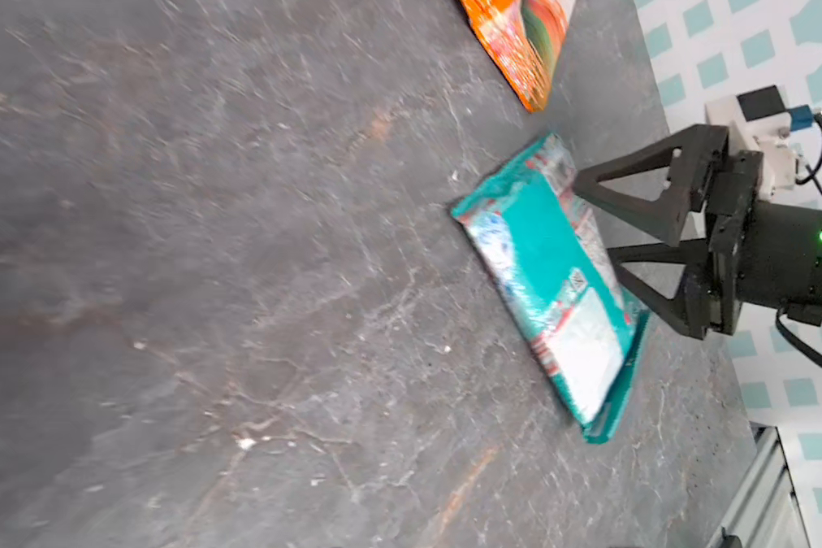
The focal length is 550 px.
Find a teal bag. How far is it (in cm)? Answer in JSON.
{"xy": [527, 219], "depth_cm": 33.4}
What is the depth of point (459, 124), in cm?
32.6
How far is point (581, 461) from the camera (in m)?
0.342
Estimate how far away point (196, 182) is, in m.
0.203
